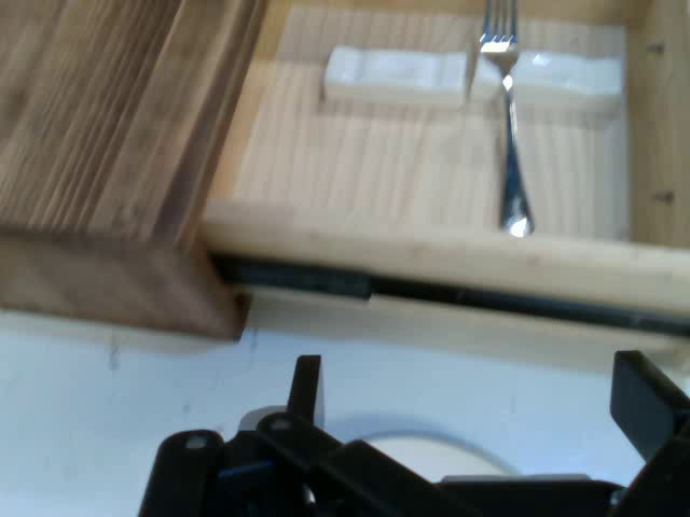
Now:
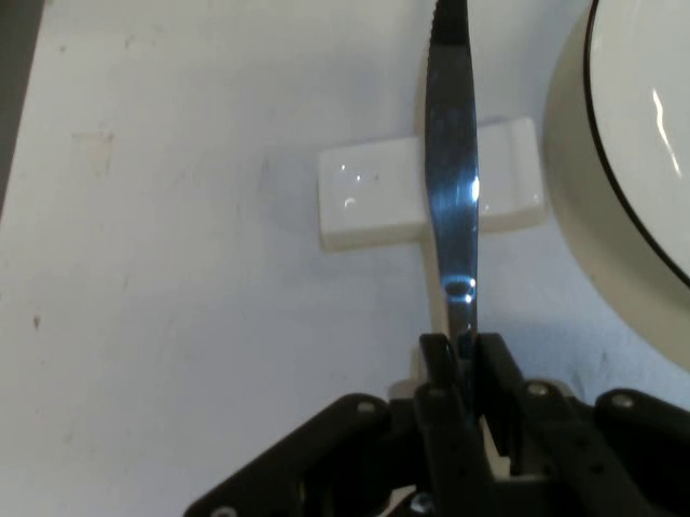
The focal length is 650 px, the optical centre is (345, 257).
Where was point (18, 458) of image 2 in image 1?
out of view
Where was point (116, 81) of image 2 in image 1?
out of view
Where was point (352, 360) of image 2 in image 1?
out of view
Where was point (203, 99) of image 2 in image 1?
out of view
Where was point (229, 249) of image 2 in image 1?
out of view
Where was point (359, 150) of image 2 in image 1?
out of view
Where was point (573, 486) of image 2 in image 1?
on the gripper
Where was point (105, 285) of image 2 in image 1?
out of view
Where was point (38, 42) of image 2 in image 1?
out of view
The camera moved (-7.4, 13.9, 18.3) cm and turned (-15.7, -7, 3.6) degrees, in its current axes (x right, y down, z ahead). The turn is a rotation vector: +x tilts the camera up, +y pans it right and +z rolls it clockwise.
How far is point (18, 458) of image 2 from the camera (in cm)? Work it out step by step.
Same point in image 1: out of view, so can't triangulate
Depth ≈ 24.5 cm
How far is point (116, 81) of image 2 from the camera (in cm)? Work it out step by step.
Same point in image 1: out of view, so can't triangulate
Depth ≈ 27.7 cm
